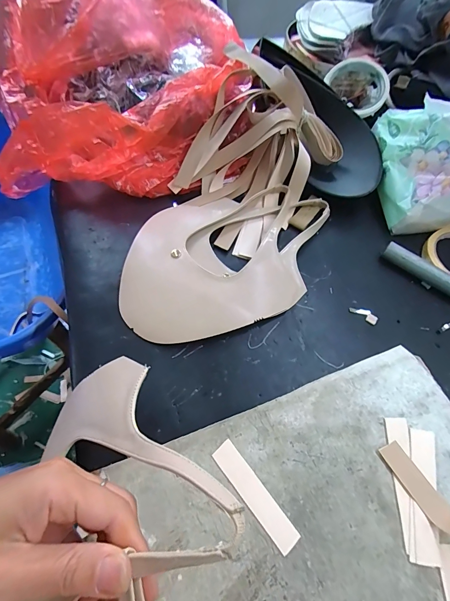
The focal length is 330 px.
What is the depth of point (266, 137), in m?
0.352
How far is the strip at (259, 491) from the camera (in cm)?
23.8
